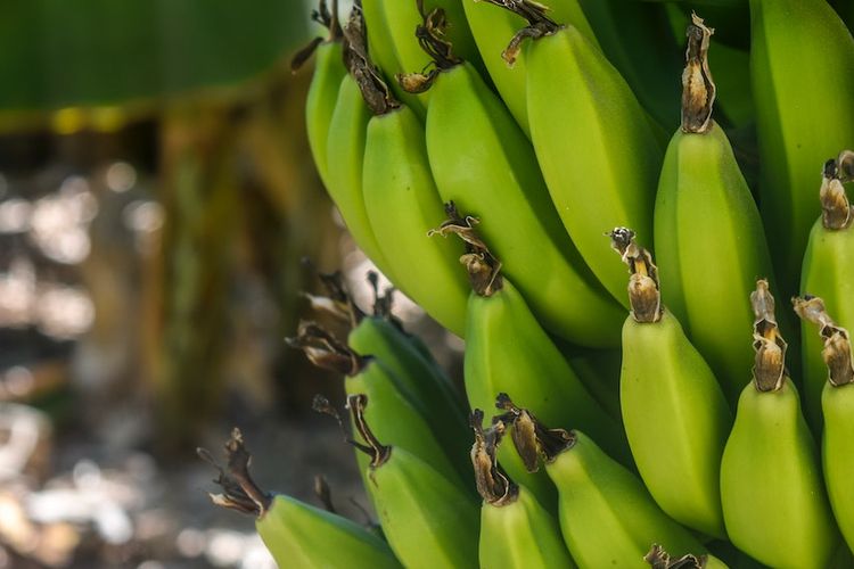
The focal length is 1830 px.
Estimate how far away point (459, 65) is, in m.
0.645
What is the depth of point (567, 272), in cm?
65.7
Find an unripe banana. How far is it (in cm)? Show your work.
Pixel: (709, 230)
Endpoints: (689, 25), (733, 404)
Size in the image = √((733 − 689)² + (404 − 25)²) = 382 px
True size ≈ 12.6 cm
Distance = focal length × true size ÷ size in the image = 1830 × 12.6 ÷ 382 = 60.4 cm
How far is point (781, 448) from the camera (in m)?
0.585
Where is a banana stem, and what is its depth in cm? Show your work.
Pixel: (697, 80)
Endpoints: (697, 133), (698, 16)
Size in the image = √((698 − 697)² + (133 − 16)²) = 117 px
True size ≈ 3.8 cm
Distance = focal length × true size ÷ size in the image = 1830 × 3.8 ÷ 117 = 59.4 cm
